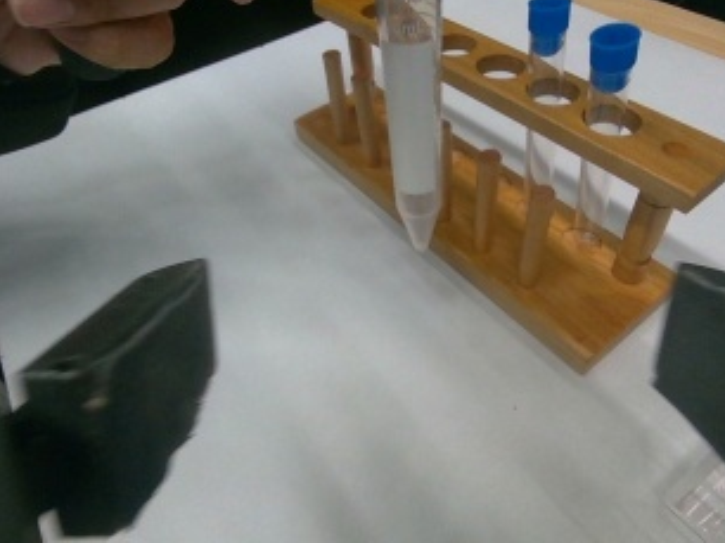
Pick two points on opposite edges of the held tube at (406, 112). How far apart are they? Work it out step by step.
Real size ~ 1.5 cm
Edge pixels: (386, 113), (438, 112)
Apparent size = sqrt((438 - 386)**2 + (113 - 112)**2) = 52 px
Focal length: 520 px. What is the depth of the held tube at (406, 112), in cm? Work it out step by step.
Distance from the camera = focal length * real size / apparent size = 520 * 1.5 / 52 = 15.0 cm
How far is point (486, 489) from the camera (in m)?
0.197
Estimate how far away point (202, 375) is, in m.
0.083
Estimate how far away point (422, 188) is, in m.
0.166
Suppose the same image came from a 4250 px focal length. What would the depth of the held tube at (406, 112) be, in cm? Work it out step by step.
Distance from the camera = focal length * real size / apparent size = 4250 * 1.5 / 52 = 122.6 cm
